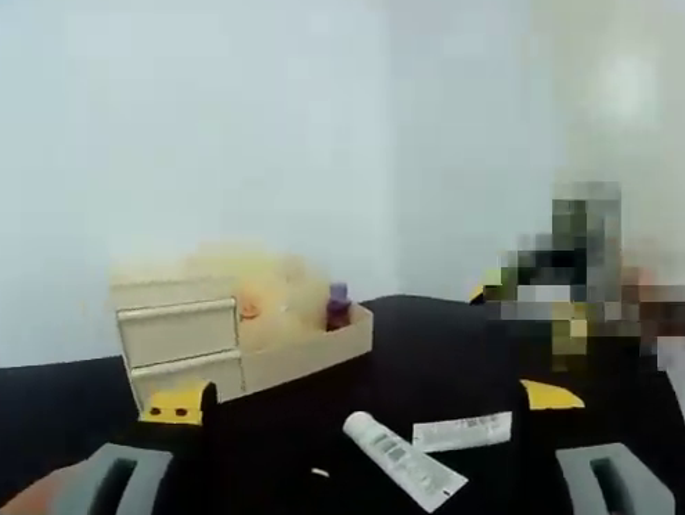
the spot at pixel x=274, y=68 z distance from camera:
520 mm.
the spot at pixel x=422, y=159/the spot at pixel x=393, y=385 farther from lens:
The spot at pixel x=422, y=159.
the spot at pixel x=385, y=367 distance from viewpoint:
384 mm.
